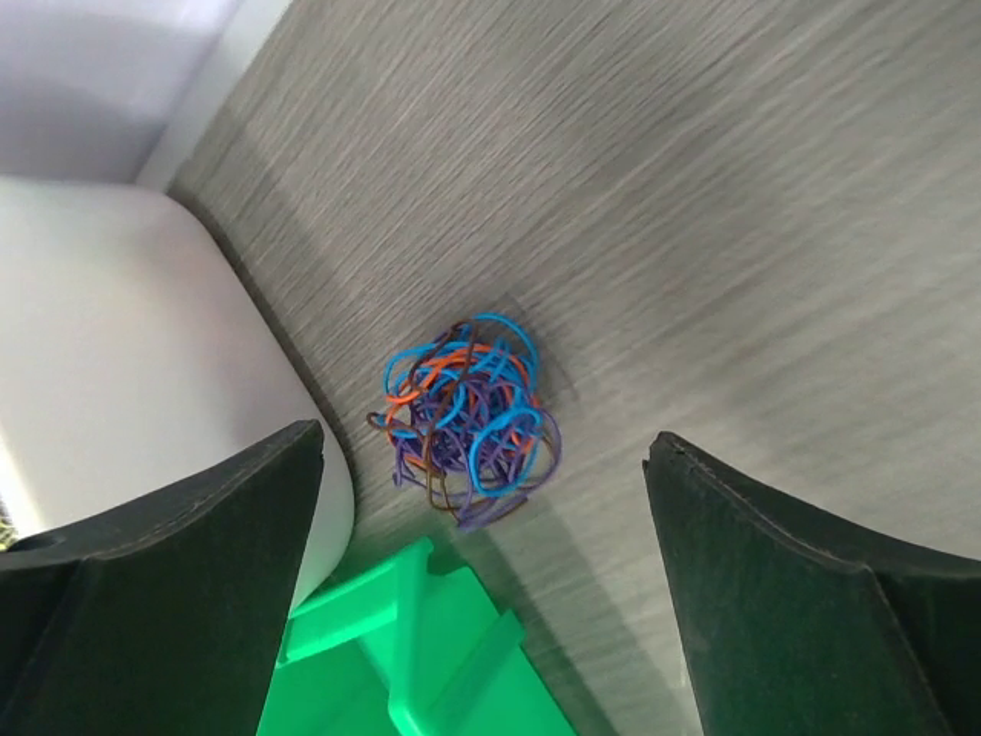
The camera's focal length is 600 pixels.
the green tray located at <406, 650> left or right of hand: left
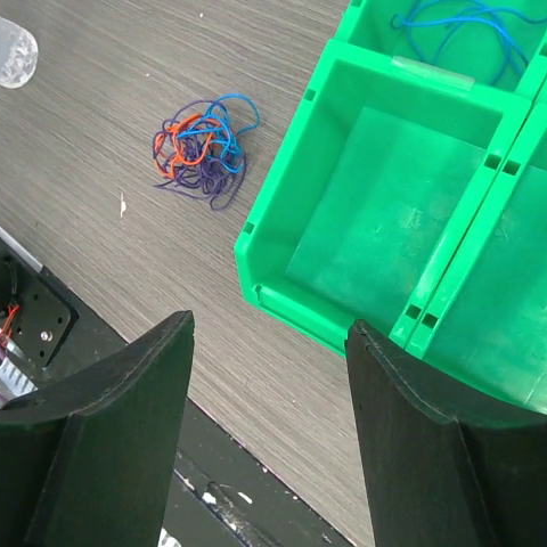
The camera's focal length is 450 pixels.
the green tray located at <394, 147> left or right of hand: right
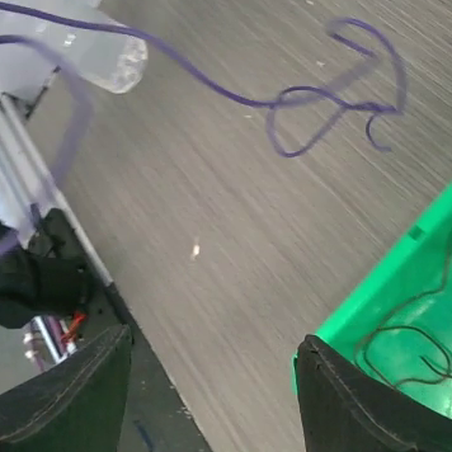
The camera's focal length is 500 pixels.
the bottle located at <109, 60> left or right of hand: left
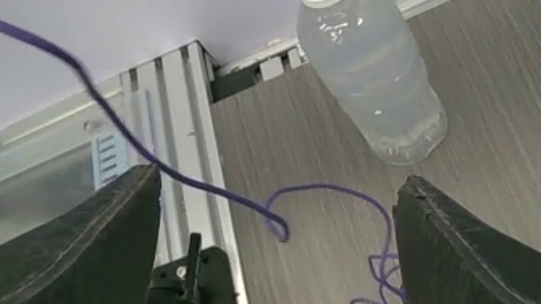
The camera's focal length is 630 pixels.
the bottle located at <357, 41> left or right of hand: right
